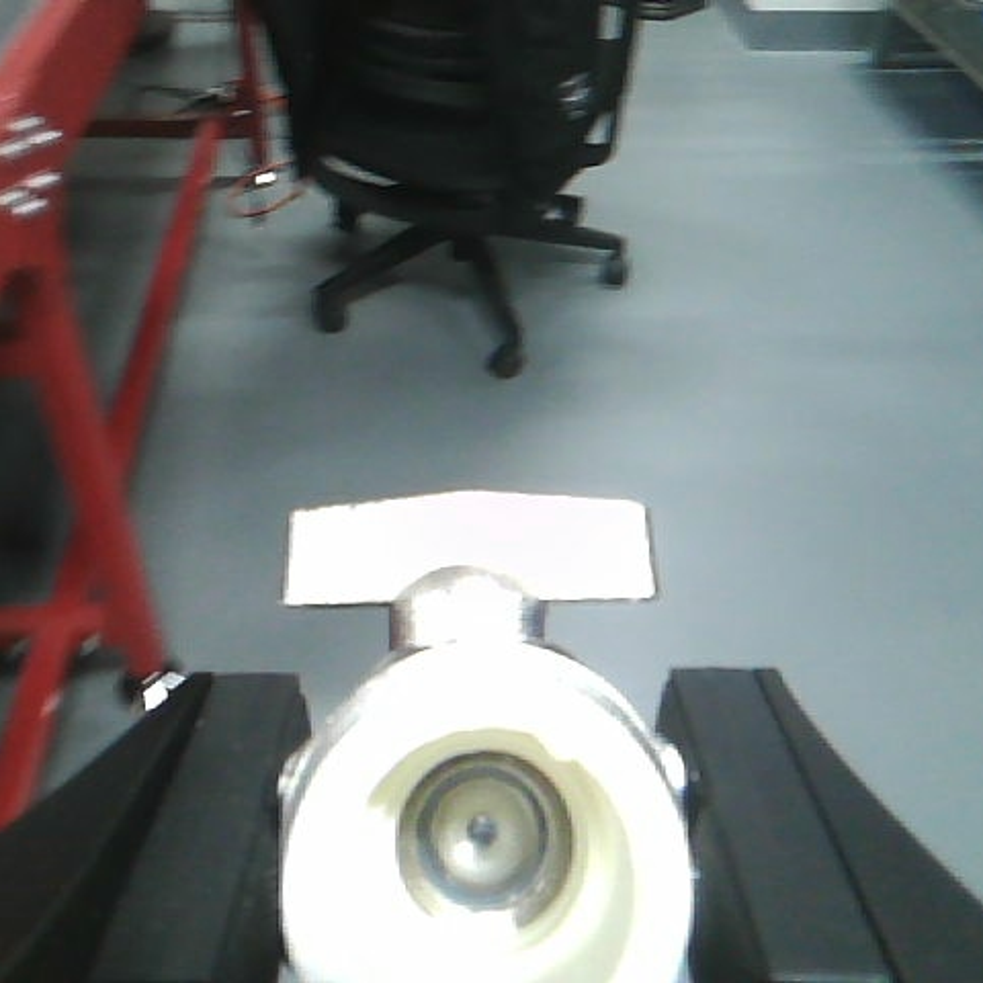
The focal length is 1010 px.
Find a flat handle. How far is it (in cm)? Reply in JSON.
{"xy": [472, 549], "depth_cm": 13.3}
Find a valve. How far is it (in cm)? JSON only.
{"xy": [484, 830], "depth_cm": 10.5}
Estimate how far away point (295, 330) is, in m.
1.835
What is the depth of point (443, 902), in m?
0.099
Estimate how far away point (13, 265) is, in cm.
80.2
